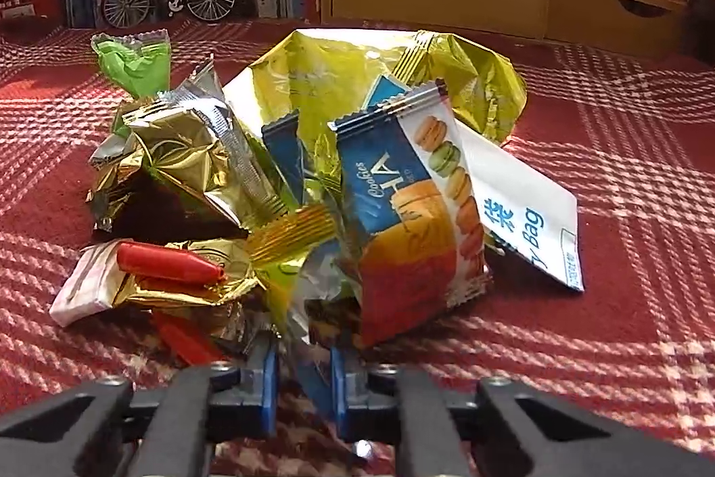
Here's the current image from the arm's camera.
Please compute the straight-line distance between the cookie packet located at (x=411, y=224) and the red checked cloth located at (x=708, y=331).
~6 inches

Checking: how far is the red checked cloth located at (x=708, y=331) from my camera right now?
~6 inches

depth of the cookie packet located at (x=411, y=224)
~6 inches

